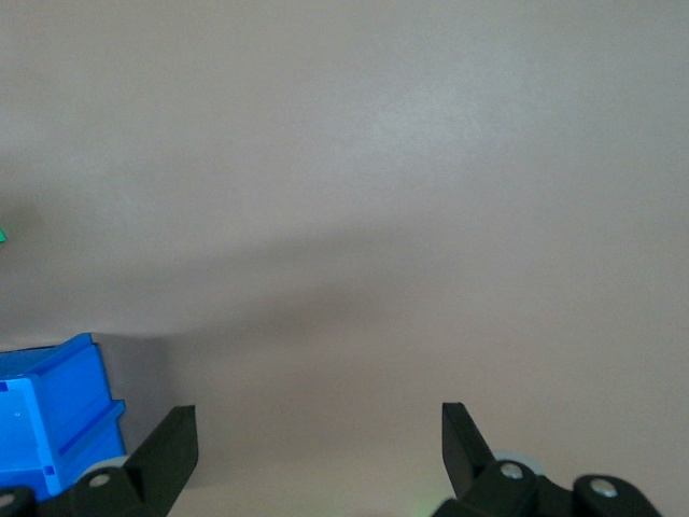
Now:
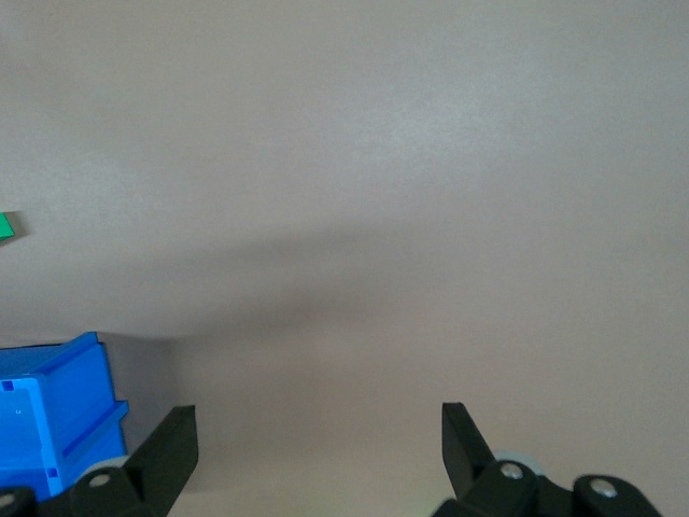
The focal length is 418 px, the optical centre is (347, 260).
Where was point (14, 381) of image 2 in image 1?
[8, 382]
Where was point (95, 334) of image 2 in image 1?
[89, 335]
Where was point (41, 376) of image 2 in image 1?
[35, 376]
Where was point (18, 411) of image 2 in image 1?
[17, 414]
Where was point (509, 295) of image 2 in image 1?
[495, 282]
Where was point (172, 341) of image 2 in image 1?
[165, 340]
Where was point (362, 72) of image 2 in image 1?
[340, 67]
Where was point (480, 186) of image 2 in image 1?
[461, 175]
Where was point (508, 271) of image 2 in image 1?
[493, 259]
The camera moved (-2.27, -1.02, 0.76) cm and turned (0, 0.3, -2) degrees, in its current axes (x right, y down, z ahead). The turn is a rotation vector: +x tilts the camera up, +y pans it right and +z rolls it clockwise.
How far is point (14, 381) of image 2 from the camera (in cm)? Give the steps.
Same point in image 1: (8, 382)
Lens distortion: small
Without the rotation = (8, 382) rotated by (0, -0.3, 2) degrees = (0, 371)
Disparity in x = 0 − 14 = -14 px
Pixels from centre = 0 − 347 = -347 px
Depth = (focal length × move right − pixels from centre × move ahead) / disparity = (418 × (-2.27) − (-347) × 0.76) / (-14) = (-948.86 − (-263.72)) / (-14) = -685.14 / (-14) = 48.9 cm
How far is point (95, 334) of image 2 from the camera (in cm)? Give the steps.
Same point in image 1: (89, 335)
Lens distortion: small
Without the rotation = (89, 335) rotated by (0, -0.3, 2) degrees = (83, 326)
Disparity in x = 83 − 95 = -12 px
Pixels from centre = 83 − 347 = -264 px
Depth = (focal length × move right − pixels from centre × move ahead) / disparity = (418 × (-2.27) − (-264) × 0.76) / (-12) = (-948.86 − (-200.64)) / (-12) = -748.22 / (-12) = 62.4 cm
